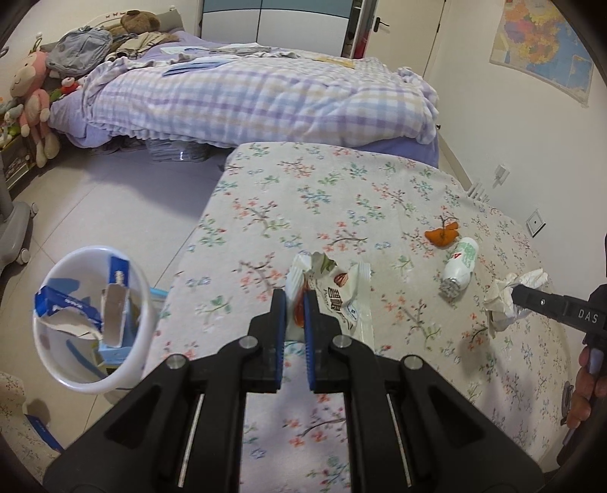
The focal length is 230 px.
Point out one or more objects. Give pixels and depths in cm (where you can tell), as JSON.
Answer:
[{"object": "floral table", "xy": [323, 197], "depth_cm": 31.4}, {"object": "plaid quilt", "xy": [266, 99], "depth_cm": 44.3}, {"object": "wall", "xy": [531, 133]}, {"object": "white trash bin", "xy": [91, 319]}, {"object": "white snack wrapper", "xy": [338, 296], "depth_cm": 12.8}]

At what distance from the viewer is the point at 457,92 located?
1.334 m

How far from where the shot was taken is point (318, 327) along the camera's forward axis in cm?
8.3

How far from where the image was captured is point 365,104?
38.2 cm

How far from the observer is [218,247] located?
24.7 centimetres

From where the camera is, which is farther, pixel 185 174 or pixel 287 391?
pixel 185 174

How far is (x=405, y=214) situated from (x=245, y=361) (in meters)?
0.322

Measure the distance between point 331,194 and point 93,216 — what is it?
0.828 meters

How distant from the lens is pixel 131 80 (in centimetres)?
48.6

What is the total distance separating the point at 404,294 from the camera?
0.762 feet

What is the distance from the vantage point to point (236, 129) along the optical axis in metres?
0.480

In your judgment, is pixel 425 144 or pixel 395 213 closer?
pixel 395 213

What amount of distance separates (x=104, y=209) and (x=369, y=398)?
940 millimetres

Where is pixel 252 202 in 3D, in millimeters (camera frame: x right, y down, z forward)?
(-54, -48, 303)

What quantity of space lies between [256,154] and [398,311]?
326 millimetres

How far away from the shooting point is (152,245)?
0.590m

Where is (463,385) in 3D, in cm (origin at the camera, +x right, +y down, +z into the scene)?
(18.0, 15.6, 16.2)

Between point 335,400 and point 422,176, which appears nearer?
point 335,400
